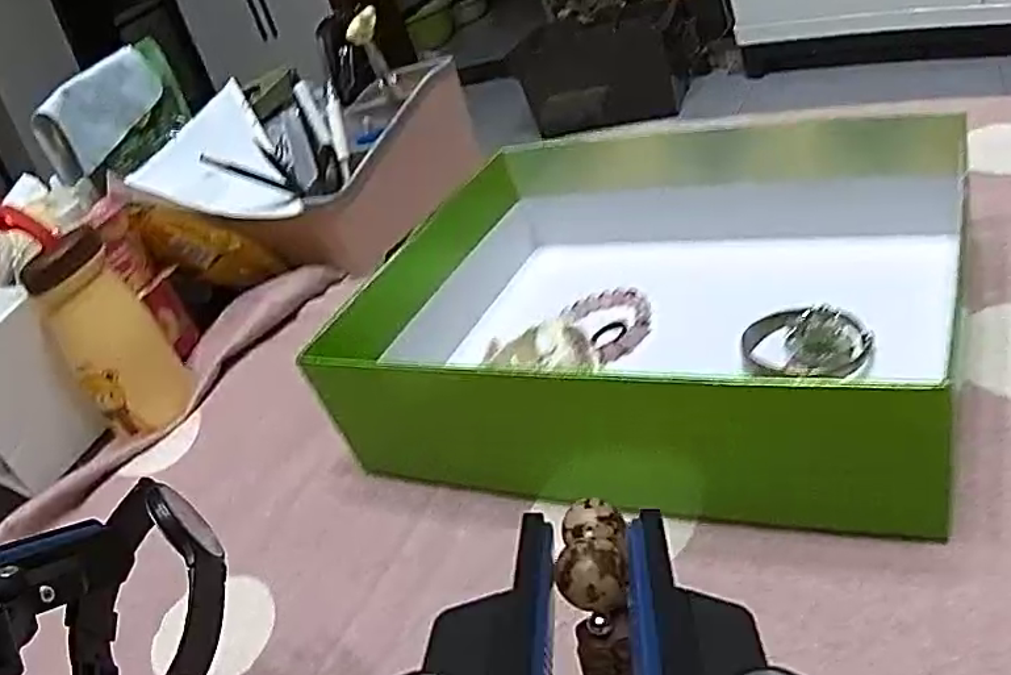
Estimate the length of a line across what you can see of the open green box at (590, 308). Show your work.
Actual size ≈ 29.3 cm
Endpoints: (355, 296), (961, 328)
Size in pixels = sqrt((961 - 355)^2 + (328 - 296)^2) = 607 px
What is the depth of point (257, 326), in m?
0.54
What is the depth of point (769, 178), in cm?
42.8
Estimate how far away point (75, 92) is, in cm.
60.1
